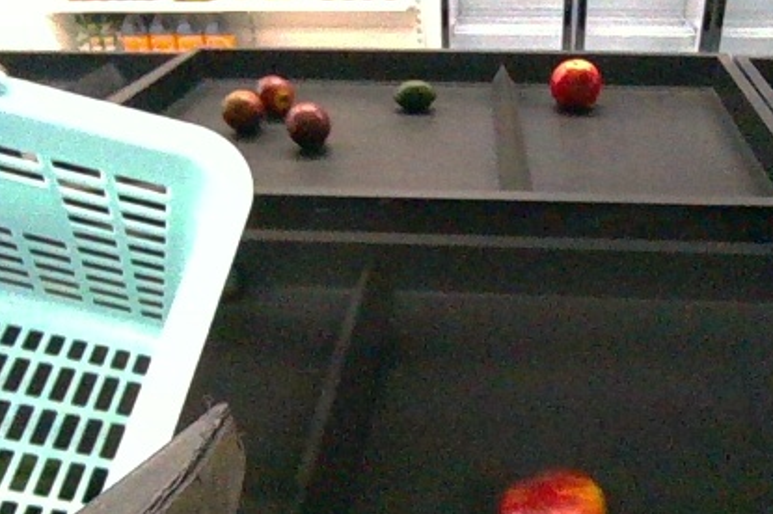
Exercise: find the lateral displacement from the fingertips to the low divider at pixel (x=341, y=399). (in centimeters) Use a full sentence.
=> The arm's lateral step to align the jaws with the low divider at pixel (x=341, y=399) is 9.9 centimeters to the left.
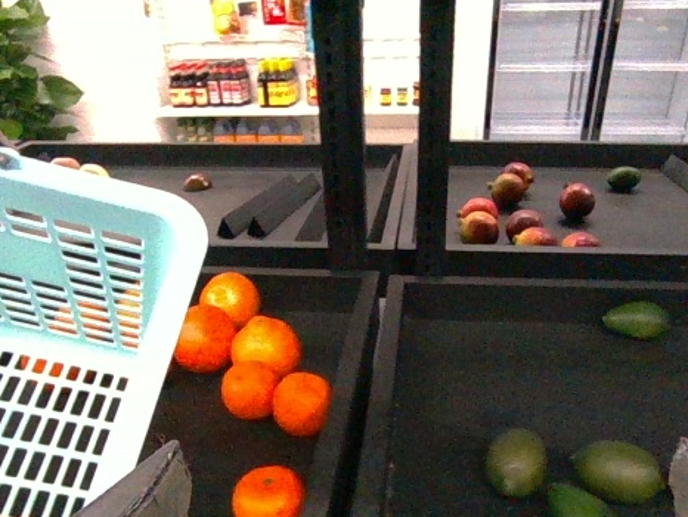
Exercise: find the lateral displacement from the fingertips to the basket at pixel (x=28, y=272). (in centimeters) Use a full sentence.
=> The arm's lateral step to align the jaws with the basket at pixel (x=28, y=272) is 25.5 centimeters to the left.
